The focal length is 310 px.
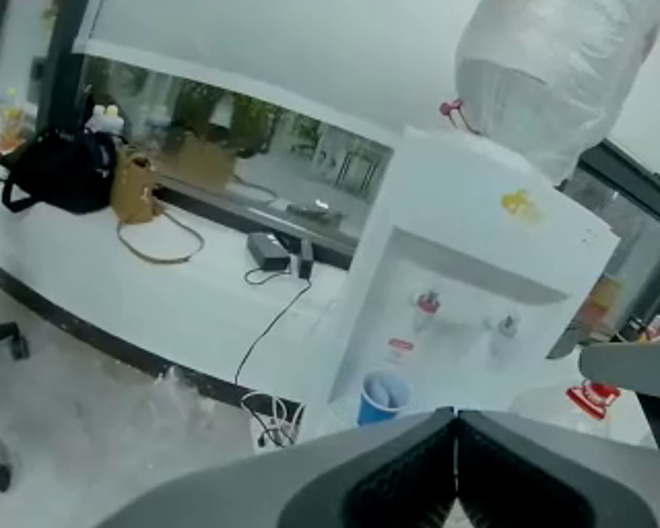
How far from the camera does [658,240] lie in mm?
809

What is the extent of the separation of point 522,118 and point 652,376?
0.33 meters

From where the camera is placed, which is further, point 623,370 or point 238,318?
point 238,318

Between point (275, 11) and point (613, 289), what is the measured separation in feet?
5.37

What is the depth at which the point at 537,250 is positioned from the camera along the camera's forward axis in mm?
296

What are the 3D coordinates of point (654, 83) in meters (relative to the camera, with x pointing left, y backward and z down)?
(-0.995, -0.559, -0.639)

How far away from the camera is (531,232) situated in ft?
0.95

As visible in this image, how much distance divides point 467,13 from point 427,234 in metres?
0.81

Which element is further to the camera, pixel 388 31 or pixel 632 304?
pixel 632 304

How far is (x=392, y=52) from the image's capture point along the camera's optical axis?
78.3cm

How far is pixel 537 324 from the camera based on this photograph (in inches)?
13.94

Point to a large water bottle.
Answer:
[584,1]

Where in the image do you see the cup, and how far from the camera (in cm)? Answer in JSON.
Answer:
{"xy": [384, 399], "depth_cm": 41.2}

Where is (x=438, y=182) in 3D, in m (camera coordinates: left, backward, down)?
(-0.104, -0.294, -0.083)

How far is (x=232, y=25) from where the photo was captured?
0.85m

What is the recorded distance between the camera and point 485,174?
279 millimetres

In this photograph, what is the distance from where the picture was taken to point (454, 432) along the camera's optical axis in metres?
0.09

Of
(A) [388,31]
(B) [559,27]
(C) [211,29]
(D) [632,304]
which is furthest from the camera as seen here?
(D) [632,304]

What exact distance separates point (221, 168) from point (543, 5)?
106.6 cm
